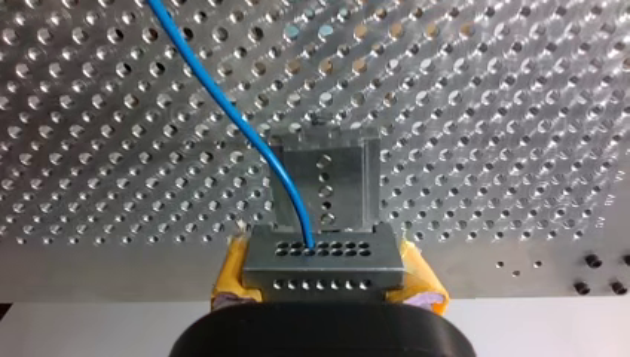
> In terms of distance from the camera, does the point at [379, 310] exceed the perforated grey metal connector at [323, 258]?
no
